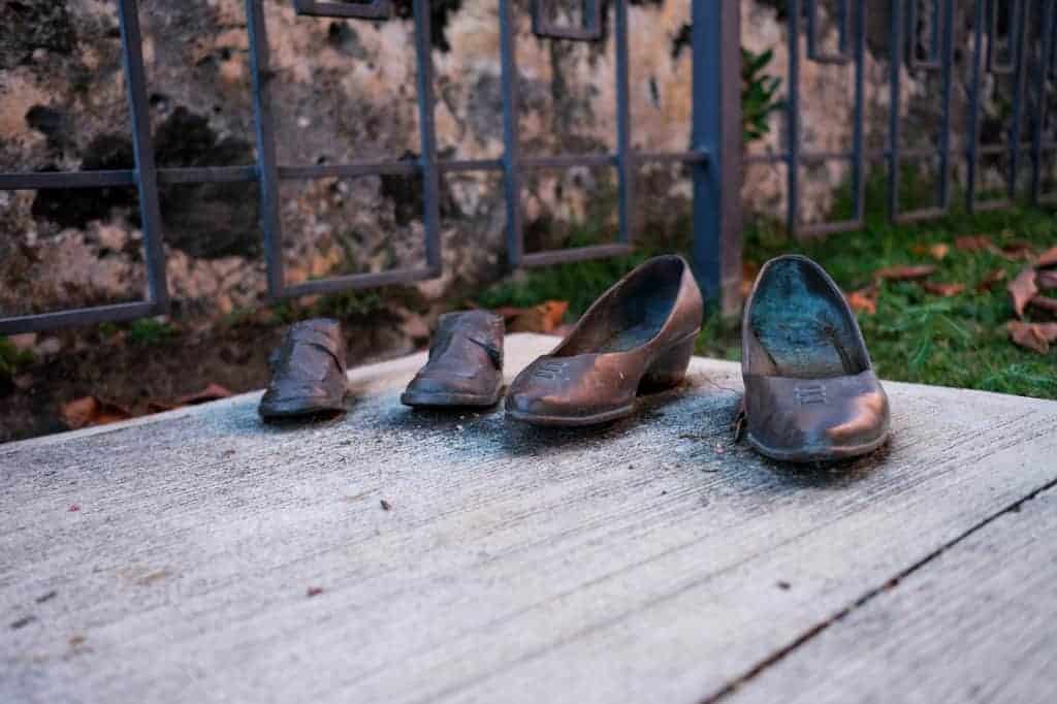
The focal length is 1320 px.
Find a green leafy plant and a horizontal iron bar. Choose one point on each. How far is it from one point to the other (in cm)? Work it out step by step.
Green leafy plant: pixel (758, 93), depth ≈ 155.0 cm
Horizontal iron bar: pixel (358, 281), depth ≈ 109.6 cm
Difference across the image ≈ 47.9 cm
Depth difference = 155.0 − 109.6 = 45.4 cm
Total distance = √(difference across the image² + depth difference²) = √(47.9² + 45.4²) = 66.0 cm
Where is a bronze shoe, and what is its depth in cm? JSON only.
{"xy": [806, 369], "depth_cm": 91.9}
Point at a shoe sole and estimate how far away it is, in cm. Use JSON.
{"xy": [818, 453], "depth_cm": 77.0}
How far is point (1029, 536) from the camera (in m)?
0.713
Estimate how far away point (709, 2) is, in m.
1.294
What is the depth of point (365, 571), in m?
0.707
